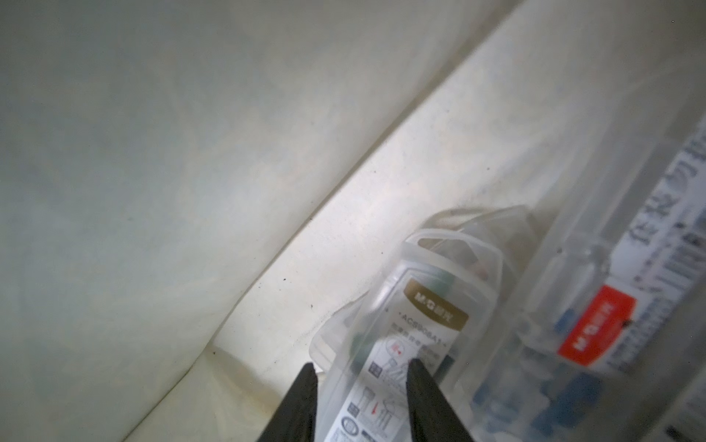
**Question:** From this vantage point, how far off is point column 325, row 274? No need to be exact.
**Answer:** 16 centimeters

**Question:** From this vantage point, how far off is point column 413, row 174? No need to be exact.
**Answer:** 12 centimeters

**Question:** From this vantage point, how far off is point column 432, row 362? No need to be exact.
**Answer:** 10 centimeters

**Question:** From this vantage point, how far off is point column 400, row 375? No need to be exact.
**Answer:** 10 centimeters

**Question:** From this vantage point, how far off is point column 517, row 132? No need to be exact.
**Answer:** 11 centimeters

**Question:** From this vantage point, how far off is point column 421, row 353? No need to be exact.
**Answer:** 10 centimeters

